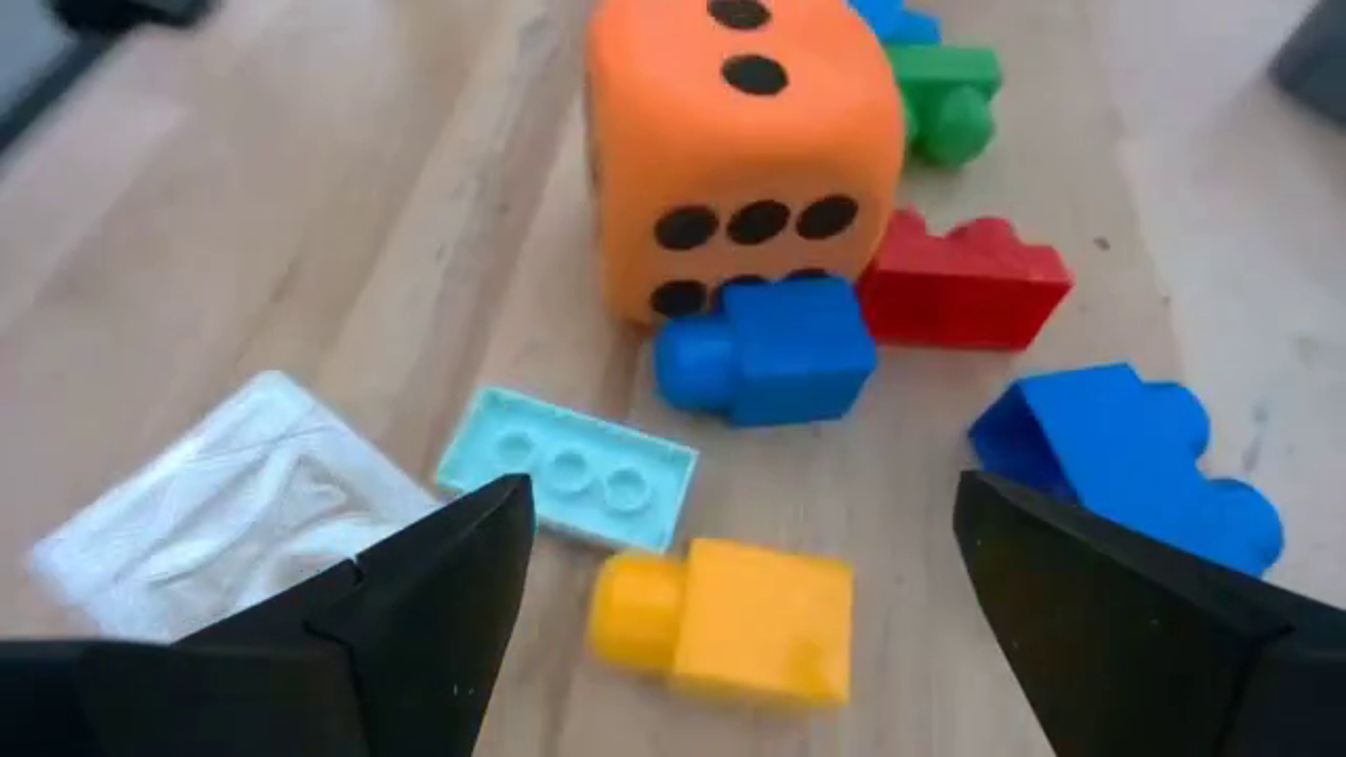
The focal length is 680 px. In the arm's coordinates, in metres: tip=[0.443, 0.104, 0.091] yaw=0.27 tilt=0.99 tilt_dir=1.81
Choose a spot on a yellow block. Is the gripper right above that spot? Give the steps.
Yellow block: at (724, 617)
Where the gripper would land: (710, 600)
Offset right in the image ≈ 0.003 m
Offset up in the image ≈ -0.003 m
Image right, in the arm's axes = (cos(yaw), sin(yaw)) = (cos(0.27), sin(0.27)) = (0.964, 0.267)
Image up, in the arm's axes = (-sin(yaw), cos(yaw)) = (-0.267, 0.964)
Move = offset right · image right + offset up · image up = 0.003 · (0.964, 0.267) + (-0.003) · (-0.267, 0.964) = (0.004, -0.002) m
Goal = tip + move = (0.443, 0.104) + (0.004, -0.002) = (0.447, 0.102) m
Distance to move = √(0.004² + (-0.002)²) = 0.004 m
Lined up (within 0.02 m)? 0.004 < 0.02, so yes
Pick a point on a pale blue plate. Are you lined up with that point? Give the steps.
Pale blue plate: at (568, 474)
Where the gripper would land: (710, 600)
Offset right in the image ≈ -0.036 m
Offset up in the image ≈ 0.039 m
Image right, in the arm's axes = (cos(yaw), sin(yaw)) = (cos(0.27), sin(0.27)) = (0.964, 0.267)
Image up, in the arm's axes = (-sin(yaw), cos(yaw)) = (-0.267, 0.964)
Move = offset right · image right + offset up · image up = -0.036 · (0.964, 0.267) + 0.039 · (-0.267, 0.964) = (-0.045, 0.028) m
Goal = tip + move = (0.443, 0.104) + (-0.045, 0.028) = (0.398, 0.132) m
Distance to move = √((-0.045)² + 0.028²) = 0.053 m
Lined up (within 0.02 m)? 0.053 ≥ 0.02, so no
